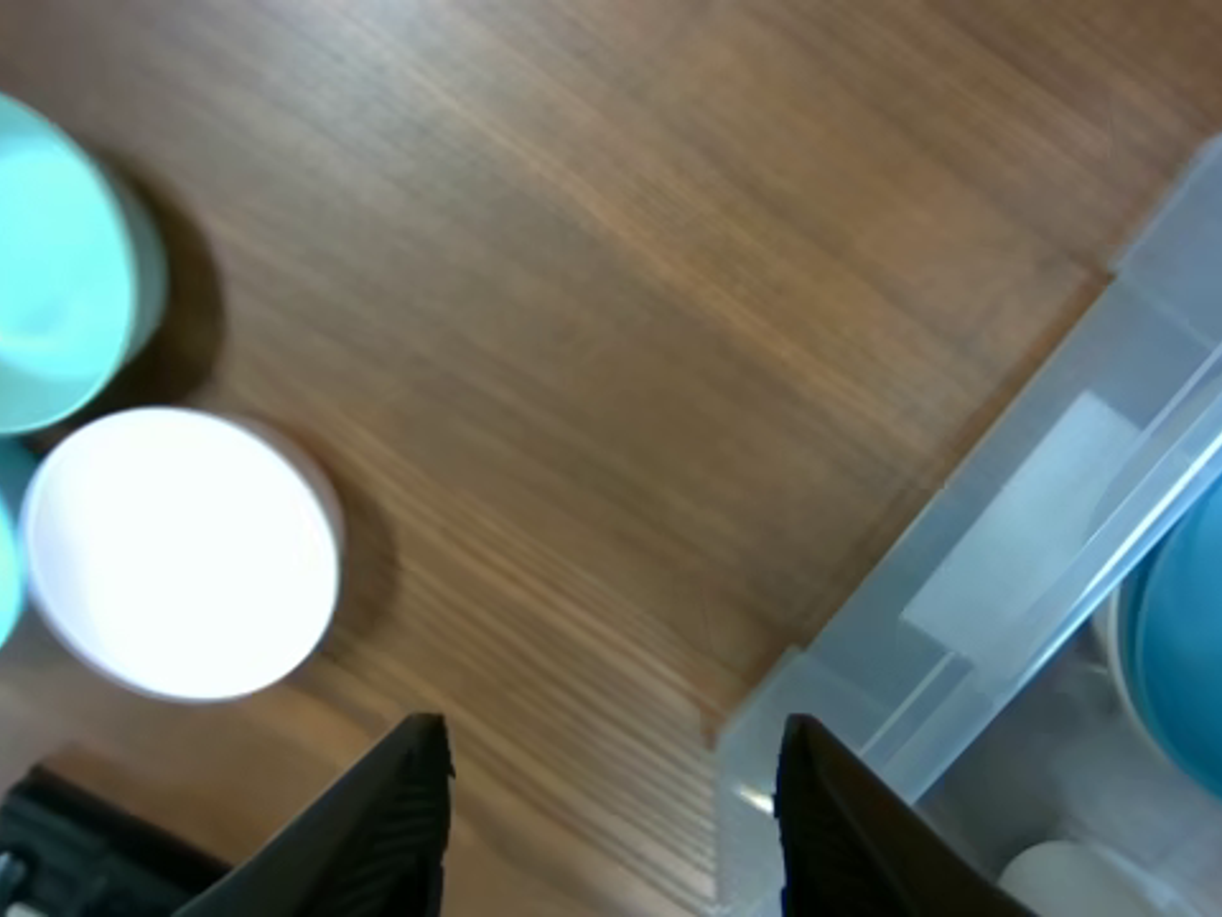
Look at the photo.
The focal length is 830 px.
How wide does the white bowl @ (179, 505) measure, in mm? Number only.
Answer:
120
